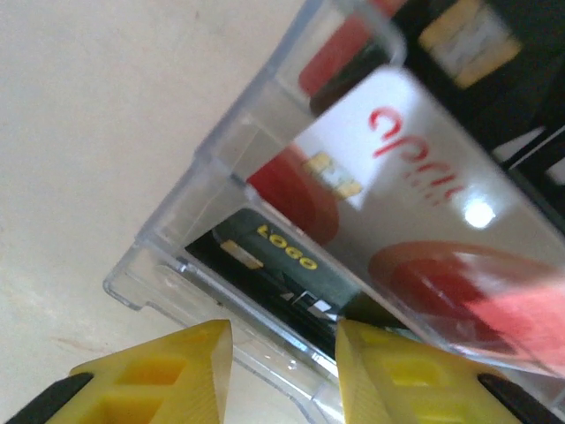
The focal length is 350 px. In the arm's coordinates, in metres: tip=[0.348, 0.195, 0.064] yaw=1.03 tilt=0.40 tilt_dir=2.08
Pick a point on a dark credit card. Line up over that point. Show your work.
Dark credit card: pixel (256, 255)
Where the gripper would land: (278, 319)
Offset right in the picture ≈ -0.008 m
Offset up in the picture ≈ 0.025 m
Picture right, in the arm's axes = (cos(yaw), sin(yaw)) = (cos(1.03), sin(1.03)) = (0.515, 0.857)
Picture up, in the arm's axes = (-sin(yaw), cos(yaw)) = (-0.857, 0.515)
Move = offset right × picture right + offset up × picture up = -0.008 × (0.515, 0.857) + 0.025 × (-0.857, 0.515) = (-0.026, 0.006) m
New position = tip + move = (0.348, 0.195) + (-0.026, 0.006) = (0.322, 0.201) m
Length of the move = √((-0.026)² + 0.006²) = 0.027 m
Lined up already (within 0.02 m)? 0.027 ≥ 0.02, so no
